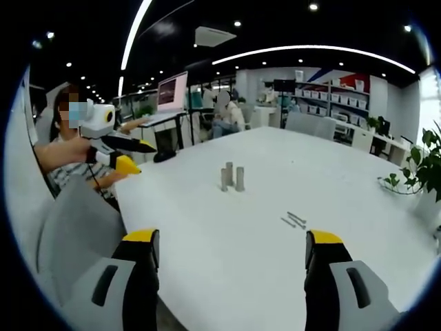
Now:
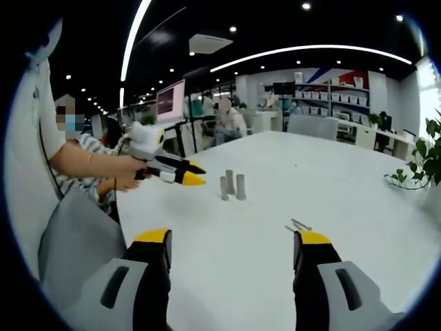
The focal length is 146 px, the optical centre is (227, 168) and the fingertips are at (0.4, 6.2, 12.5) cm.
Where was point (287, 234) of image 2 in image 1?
[283, 226]
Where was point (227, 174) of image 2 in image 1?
[227, 166]
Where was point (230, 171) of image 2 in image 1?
[230, 163]
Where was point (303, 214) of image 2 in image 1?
[299, 208]
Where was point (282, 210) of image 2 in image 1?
[279, 204]
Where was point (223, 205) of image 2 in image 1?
[222, 197]
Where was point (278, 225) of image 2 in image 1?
[274, 217]
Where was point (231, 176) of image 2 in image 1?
[231, 168]
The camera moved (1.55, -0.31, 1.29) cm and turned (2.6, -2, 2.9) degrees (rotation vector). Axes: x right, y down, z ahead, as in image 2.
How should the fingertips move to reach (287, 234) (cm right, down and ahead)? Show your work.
Match in image 1: (283, 226)
Lens distortion: too large to triangulate
Estimated depth ≈ 24.4 cm
Right of the camera ≈ 11.5 cm
Down from the camera ≈ 12.8 cm
Offset = (right, down, depth) − fingertips = (11.5, 12.8, 24.4) − (0.4, 6.2, 12.5) = (11.1, 6.6, 11.9) cm
Would the fingertips close on that exact spot? no
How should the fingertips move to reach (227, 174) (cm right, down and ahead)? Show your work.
Match in image 1: (227, 166)
Lens distortion: small
Without the rotation = (227, 166) rotated by (-2.6, 2, -2.9) degrees = (232, 172)
Shift in x = 232 − 227 = 5 px, too small to triangulate
Estimated depth ≈ 37.9 cm
Right of the camera ≈ -0.2 cm
Down from the camera ≈ 1.6 cm
Offset = (right, down, depth) − fingertips = (-0.2, 1.6, 37.9) − (0.4, 6.2, 12.5) = (-0.6, -4.6, 25.4) cm
Would the fingertips close on that exact spot? no
